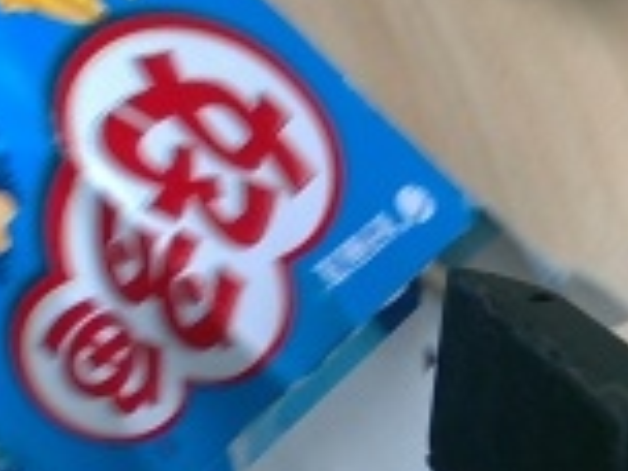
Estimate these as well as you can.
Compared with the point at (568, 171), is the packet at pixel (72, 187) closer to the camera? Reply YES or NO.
YES

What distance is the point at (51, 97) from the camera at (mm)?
135 mm

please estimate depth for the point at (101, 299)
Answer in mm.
129 mm

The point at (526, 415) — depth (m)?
0.087 m

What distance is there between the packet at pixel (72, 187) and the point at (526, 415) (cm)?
7.9 cm

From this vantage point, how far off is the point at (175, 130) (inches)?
5.1 in

